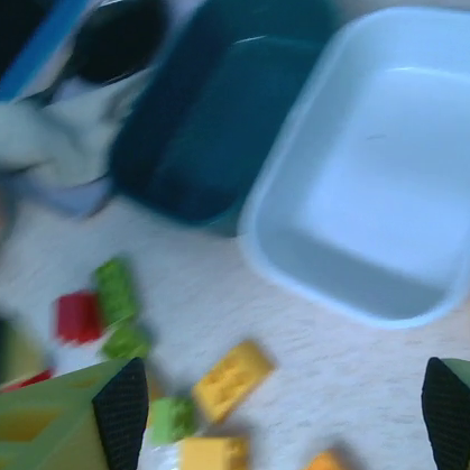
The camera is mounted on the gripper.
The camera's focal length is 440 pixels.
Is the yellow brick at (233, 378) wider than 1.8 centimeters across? Yep.
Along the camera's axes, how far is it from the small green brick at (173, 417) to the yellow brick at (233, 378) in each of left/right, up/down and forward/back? 4.5 centimeters right, then 2.7 centimeters up, then 0.7 centimeters forward.
